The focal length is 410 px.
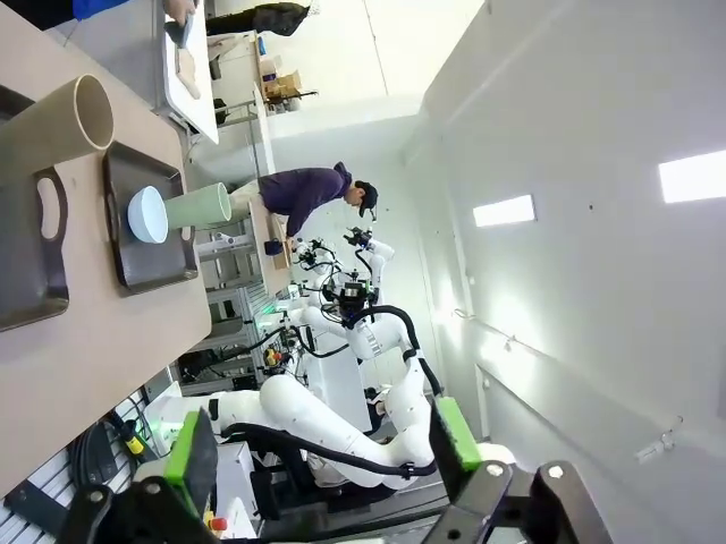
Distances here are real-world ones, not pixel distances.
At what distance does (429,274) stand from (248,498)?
13.313 feet

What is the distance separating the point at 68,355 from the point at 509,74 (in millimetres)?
2995

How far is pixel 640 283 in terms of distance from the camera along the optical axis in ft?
5.430

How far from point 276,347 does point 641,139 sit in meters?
2.466

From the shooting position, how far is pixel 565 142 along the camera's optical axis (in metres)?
2.090

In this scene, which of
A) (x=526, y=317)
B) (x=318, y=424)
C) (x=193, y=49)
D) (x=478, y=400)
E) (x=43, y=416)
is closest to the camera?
(x=43, y=416)

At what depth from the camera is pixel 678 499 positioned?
1295mm

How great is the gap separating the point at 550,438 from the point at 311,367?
1.864m

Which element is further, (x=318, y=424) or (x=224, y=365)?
(x=224, y=365)

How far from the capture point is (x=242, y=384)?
2527 millimetres

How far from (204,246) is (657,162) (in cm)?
248.9

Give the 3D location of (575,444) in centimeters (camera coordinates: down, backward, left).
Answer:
(109.7, -232.4, -147.7)

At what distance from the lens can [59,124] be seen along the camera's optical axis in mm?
307

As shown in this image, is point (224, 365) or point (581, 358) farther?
point (224, 365)

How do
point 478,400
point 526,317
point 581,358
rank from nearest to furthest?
point 581,358 < point 526,317 < point 478,400

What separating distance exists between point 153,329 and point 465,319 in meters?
3.976

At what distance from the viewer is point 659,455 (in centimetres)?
149.2

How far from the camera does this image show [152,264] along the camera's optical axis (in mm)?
789

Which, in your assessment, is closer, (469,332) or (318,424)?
(318,424)

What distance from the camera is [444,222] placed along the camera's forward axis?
4.653m

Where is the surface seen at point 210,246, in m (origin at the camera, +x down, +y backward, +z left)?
(-0.212, -2.461, 0.898)

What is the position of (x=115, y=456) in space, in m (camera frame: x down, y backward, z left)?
(0.361, -0.692, 0.490)

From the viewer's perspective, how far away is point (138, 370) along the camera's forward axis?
656mm
